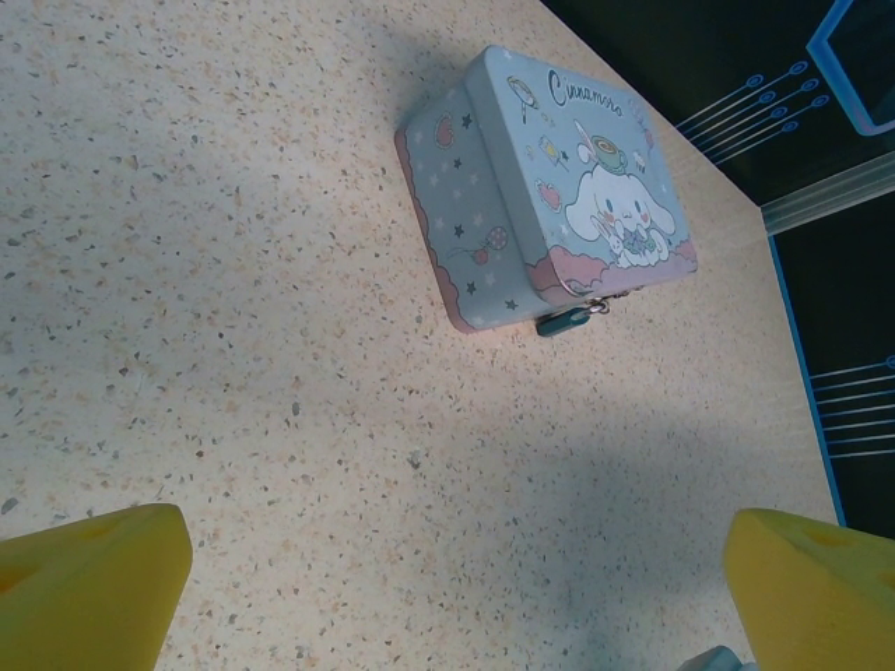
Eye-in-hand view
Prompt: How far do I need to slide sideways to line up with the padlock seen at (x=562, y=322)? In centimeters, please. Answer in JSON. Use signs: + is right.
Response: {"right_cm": 7}

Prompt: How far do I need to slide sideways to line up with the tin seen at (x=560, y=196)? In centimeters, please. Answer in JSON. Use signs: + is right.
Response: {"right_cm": 5}

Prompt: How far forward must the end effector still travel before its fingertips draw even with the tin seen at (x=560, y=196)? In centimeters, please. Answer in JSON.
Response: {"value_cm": 20}

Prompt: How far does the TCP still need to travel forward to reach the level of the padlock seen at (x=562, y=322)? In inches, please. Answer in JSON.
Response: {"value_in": 9}

